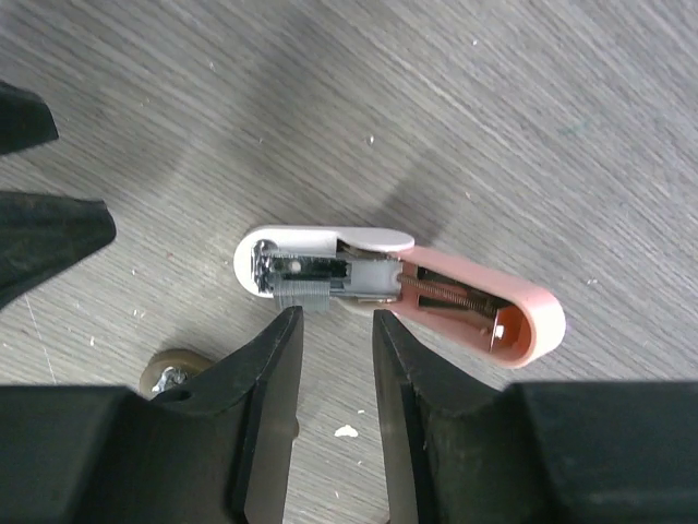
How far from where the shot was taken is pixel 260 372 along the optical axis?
8.9 cm

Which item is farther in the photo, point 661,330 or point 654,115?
point 661,330

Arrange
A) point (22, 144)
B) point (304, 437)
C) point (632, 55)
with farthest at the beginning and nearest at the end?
point (304, 437) → point (632, 55) → point (22, 144)

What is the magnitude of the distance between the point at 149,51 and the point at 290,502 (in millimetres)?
205

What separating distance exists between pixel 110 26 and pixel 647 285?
0.238 meters

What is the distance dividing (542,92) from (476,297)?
0.282 ft

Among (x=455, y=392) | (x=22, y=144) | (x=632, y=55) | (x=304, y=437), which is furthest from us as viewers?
(x=304, y=437)

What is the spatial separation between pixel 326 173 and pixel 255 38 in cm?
5.1

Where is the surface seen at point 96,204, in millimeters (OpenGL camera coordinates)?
(-60, 15, -104)

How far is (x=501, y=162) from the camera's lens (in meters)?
0.168

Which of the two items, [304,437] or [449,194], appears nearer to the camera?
[449,194]

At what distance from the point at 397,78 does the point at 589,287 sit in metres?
0.125

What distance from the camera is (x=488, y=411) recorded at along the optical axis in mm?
40

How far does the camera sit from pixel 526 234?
0.586 feet

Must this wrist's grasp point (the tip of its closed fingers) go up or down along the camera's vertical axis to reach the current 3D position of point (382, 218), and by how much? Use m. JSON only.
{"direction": "up", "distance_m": 0.037}

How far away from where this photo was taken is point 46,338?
0.170 meters

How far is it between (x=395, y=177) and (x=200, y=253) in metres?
0.081

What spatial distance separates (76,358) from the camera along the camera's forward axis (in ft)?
0.572

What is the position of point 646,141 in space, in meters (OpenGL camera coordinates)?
(0.123, 0.051, -0.171)

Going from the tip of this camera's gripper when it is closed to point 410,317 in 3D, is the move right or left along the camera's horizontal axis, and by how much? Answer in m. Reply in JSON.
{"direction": "right", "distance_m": 0.026}

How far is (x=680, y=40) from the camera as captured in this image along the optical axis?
160mm

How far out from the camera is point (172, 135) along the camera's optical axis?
0.498 ft

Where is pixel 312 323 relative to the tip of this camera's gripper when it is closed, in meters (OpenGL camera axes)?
(-0.011, -0.006, -0.032)

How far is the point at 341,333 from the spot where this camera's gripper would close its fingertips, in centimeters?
3.6

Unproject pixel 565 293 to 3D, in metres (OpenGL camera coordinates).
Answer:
(0.099, -0.012, -0.190)

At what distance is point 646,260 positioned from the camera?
0.189m

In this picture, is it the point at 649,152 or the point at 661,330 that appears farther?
the point at 661,330
